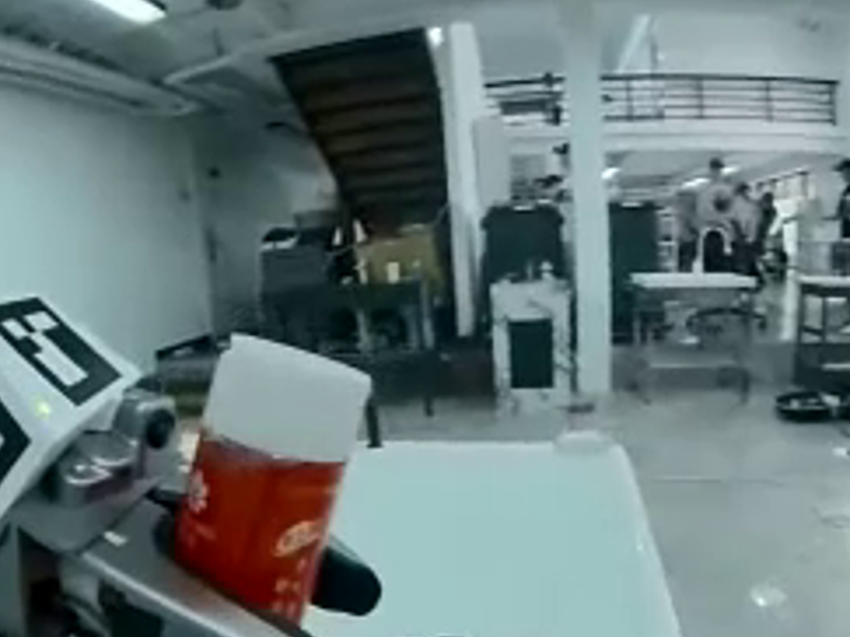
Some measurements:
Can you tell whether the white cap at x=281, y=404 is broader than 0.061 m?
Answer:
No.
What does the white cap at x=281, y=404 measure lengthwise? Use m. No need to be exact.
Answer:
Roughly 0.05 m.
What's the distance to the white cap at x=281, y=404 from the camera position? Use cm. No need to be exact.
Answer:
Roughly 17 cm.
